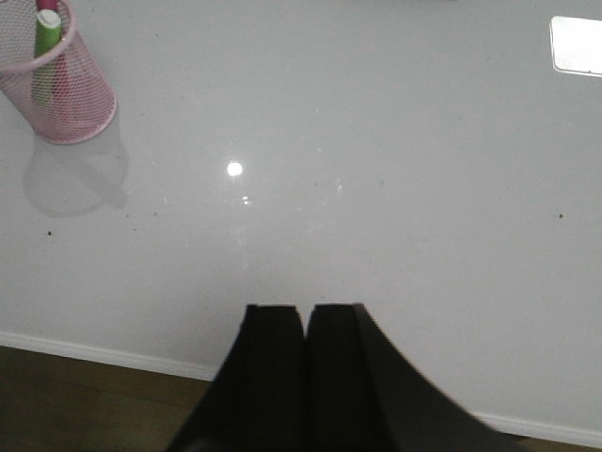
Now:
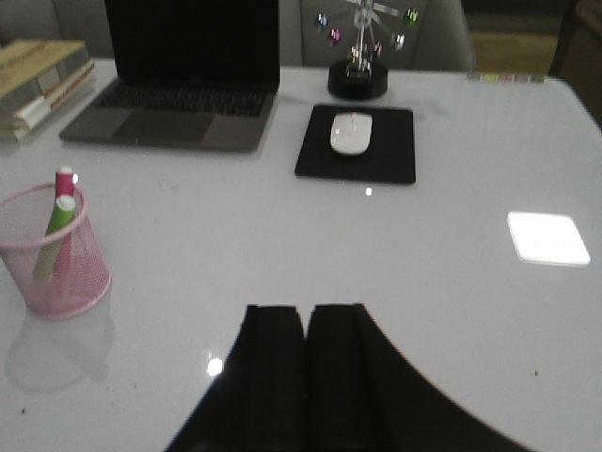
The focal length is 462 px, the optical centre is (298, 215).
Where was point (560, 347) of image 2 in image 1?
[587, 187]
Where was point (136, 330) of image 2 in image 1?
[150, 157]
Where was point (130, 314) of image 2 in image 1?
[141, 140]
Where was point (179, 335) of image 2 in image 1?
[193, 165]
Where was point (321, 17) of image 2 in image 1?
out of view
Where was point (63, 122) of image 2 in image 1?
out of view
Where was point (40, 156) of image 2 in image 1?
out of view
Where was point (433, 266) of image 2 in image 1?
[466, 95]
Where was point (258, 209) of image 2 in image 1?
[272, 20]
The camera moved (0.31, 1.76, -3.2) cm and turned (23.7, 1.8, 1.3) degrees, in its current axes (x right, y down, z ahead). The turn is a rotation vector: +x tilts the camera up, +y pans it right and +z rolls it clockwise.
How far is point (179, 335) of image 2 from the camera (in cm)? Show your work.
Same point in image 1: (193, 165)
Lens distortion: small
With the camera's turn undone = (193, 165) rotated by (-23.7, -1.8, -1.3) degrees = (174, 364)
Parallax in y = 364 - 335 = 29 px
Pixels from centre = 364 - 215 = 149 px
Depth = (focal length * move down - pixels from centre * move ahead) / parallax = (462 * 1.76 - 149 * (-3.2)) / 29 = (813.12 - (-476.8)) / 29 = 1289.92 / 29 = 44.5 cm
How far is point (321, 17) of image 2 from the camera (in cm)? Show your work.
Same point in image 1: out of view, so can't triangulate
Estimated depth ~ 76.7 cm
